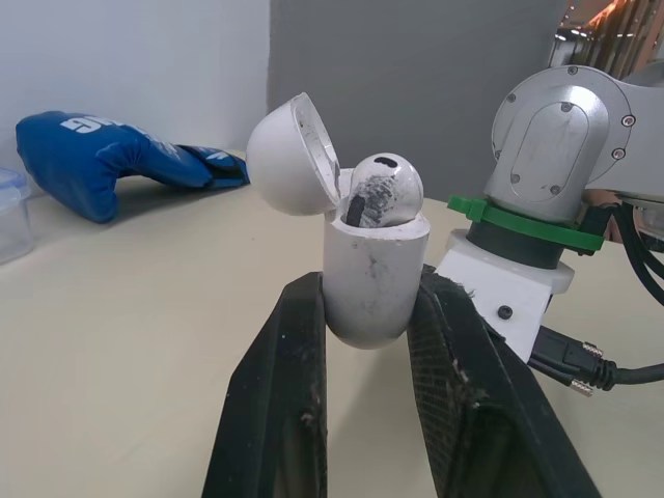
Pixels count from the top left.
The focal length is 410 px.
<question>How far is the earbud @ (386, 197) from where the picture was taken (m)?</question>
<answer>About 0.074 m</answer>
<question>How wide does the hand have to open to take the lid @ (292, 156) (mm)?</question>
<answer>About 17 mm</answer>
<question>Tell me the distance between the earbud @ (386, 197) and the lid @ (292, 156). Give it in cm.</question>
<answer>About 1.8 cm</answer>
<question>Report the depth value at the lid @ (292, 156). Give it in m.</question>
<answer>About 0.072 m</answer>
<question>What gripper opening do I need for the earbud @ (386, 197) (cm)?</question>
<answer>About 1.4 cm</answer>
